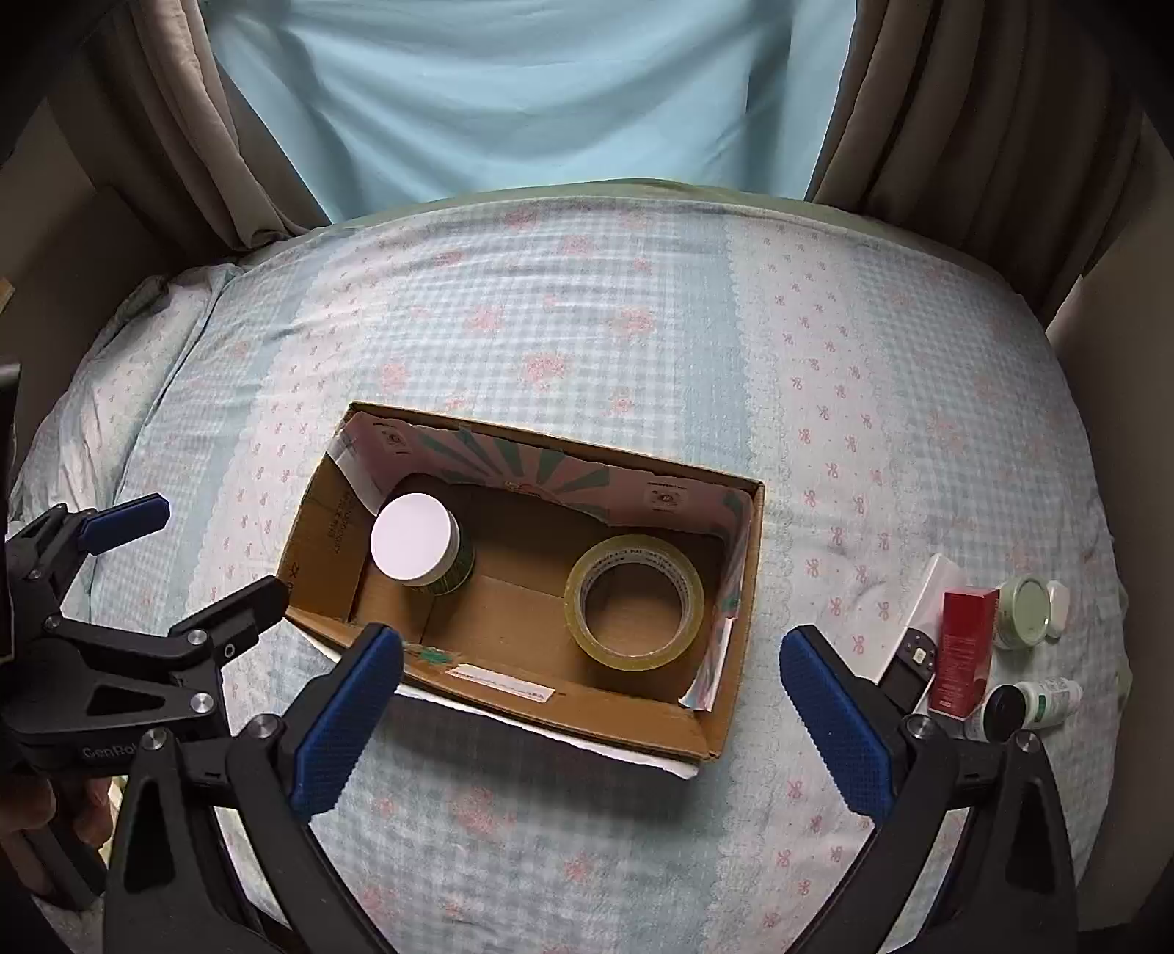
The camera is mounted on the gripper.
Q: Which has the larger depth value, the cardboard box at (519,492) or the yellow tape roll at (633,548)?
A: cardboard box
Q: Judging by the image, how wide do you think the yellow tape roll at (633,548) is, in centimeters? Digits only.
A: 9.5
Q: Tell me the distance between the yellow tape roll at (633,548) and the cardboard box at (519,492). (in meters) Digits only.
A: 0.112
